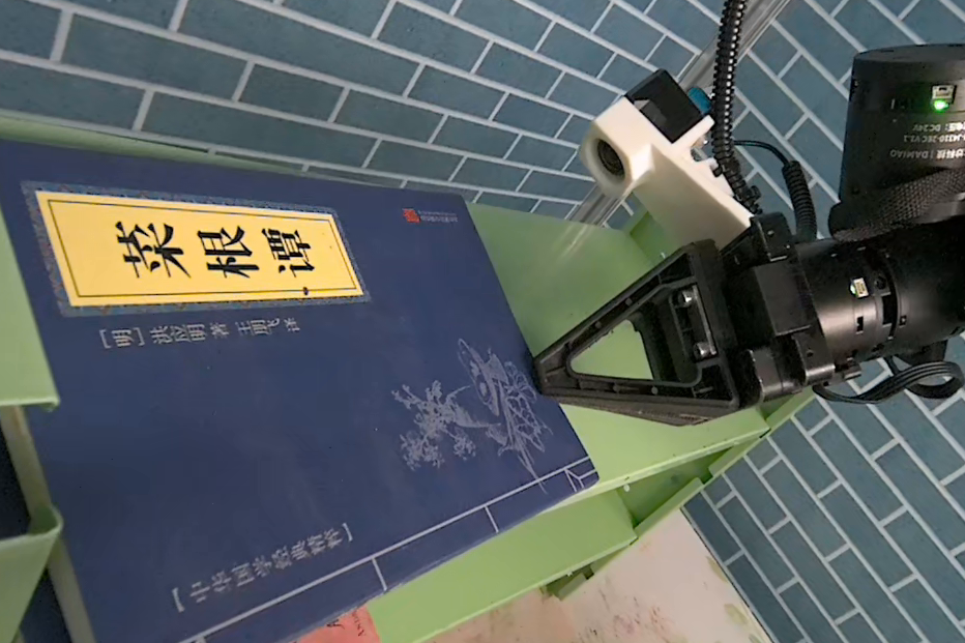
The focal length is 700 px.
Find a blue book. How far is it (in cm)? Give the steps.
Pixel: (295, 431)
Endpoints: (104, 153), (332, 618)
Apparent size = sqrt((332 - 104)^2 + (618 - 153)^2) = 518 px
Real size ≈ 13.8 cm
Depth = focal length * real size / apparent size = 700 * 13.8 / 518 = 18.6 cm
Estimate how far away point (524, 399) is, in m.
0.28
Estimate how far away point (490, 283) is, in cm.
30.3
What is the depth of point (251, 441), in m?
0.19
